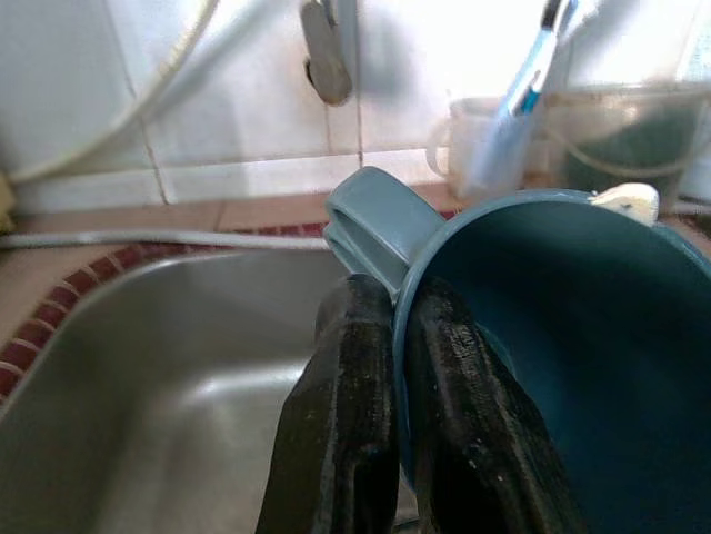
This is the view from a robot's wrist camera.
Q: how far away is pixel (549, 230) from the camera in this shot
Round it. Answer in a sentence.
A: Along the camera's viewing axis, pixel (549, 230) is 3 inches out.
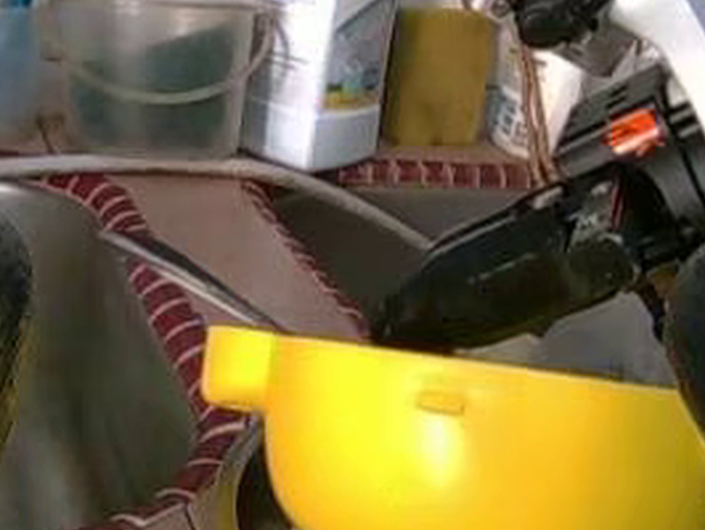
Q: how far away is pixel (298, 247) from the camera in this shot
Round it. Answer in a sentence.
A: Along the camera's viewing axis, pixel (298, 247) is 21 inches out.
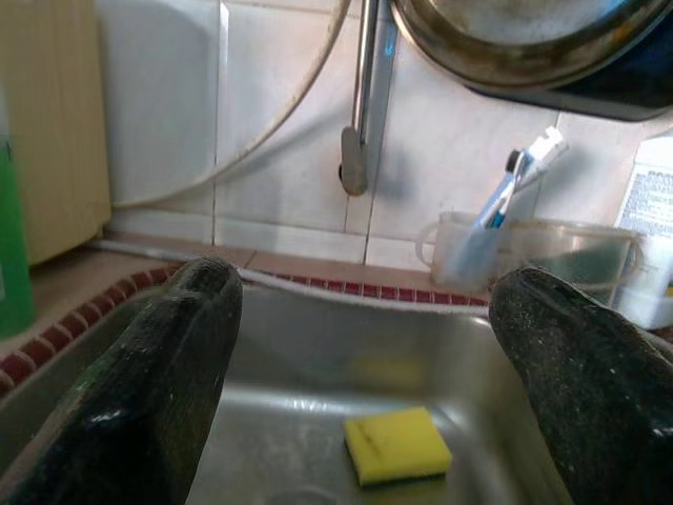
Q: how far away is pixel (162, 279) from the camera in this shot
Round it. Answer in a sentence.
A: Along the camera's viewing axis, pixel (162, 279) is 17 inches out.
